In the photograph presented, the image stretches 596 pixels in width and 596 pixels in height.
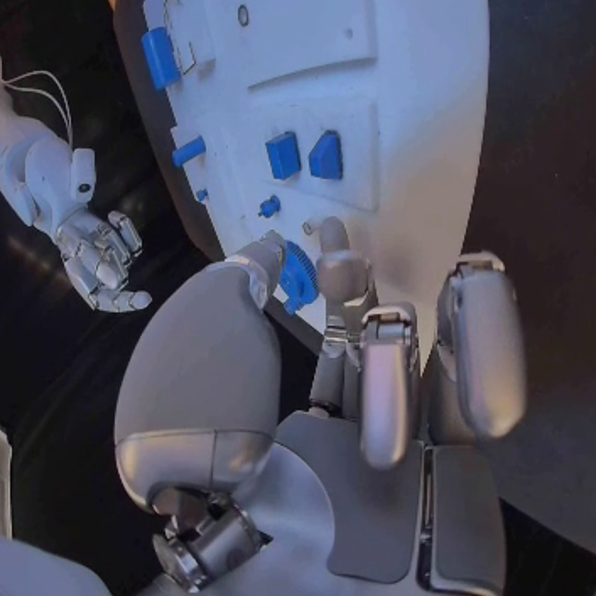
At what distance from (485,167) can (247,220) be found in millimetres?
268

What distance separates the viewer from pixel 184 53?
0.149m

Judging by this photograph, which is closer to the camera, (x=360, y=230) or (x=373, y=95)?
(x=373, y=95)

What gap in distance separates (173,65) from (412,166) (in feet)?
0.901

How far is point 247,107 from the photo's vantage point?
0.169 meters

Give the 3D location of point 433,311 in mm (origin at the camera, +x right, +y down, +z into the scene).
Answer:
(100, 9, 153)

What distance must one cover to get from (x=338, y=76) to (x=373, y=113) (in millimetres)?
28

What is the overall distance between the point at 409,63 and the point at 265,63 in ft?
0.316

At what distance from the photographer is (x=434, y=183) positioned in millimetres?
106

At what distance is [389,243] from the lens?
153 mm

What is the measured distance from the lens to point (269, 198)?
0.228 metres

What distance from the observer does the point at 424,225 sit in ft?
0.410

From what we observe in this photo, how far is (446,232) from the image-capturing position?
116mm

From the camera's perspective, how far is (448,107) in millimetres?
80

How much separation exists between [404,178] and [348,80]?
56 millimetres

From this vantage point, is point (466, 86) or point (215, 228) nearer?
point (466, 86)

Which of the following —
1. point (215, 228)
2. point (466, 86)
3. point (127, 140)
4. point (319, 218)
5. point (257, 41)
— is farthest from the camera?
point (127, 140)

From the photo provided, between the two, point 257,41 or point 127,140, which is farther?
point 127,140

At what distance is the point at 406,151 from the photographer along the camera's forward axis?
10.8 cm

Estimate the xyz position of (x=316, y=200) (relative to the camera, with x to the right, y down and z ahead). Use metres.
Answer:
(0.015, -0.064, 0.181)

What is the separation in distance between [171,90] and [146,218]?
0.836 metres

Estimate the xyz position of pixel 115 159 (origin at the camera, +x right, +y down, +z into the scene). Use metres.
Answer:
(-0.771, -0.454, 0.711)

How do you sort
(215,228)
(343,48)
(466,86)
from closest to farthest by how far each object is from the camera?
(466,86) → (343,48) → (215,228)
